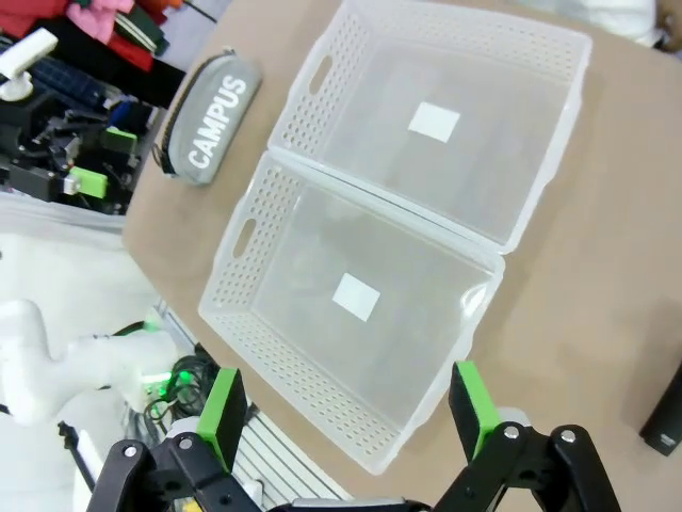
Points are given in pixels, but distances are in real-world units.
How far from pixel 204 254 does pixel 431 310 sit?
14.40 inches

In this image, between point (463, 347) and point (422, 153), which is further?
point (422, 153)

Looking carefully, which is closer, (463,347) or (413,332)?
(463,347)

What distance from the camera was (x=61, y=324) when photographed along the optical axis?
4.941ft

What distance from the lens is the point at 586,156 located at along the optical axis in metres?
0.304

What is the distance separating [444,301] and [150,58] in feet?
5.508

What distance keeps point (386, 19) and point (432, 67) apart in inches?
3.16

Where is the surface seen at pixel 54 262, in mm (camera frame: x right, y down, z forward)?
(-1281, 1, 1377)

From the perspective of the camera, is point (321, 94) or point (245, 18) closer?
point (321, 94)

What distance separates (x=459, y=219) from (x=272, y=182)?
216 mm

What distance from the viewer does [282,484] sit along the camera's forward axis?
60.0cm

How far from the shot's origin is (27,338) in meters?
0.511

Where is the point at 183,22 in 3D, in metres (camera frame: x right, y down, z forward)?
(-1.309, -1.969, 2.550)

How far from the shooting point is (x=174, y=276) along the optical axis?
60.7 cm

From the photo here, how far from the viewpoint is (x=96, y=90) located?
128.9 centimetres

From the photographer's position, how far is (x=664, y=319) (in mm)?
251

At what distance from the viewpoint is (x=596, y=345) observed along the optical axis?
284 millimetres

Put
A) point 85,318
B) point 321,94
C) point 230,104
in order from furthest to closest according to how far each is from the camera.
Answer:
1. point 85,318
2. point 230,104
3. point 321,94

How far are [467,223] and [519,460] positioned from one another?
0.970 ft

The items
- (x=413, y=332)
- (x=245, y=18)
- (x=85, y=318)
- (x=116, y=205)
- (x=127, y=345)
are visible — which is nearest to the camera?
(x=413, y=332)

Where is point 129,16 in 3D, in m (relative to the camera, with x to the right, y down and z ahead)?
(-0.880, -1.013, 1.180)

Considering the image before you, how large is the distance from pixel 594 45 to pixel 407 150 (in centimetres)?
24.7

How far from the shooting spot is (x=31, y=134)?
0.273m
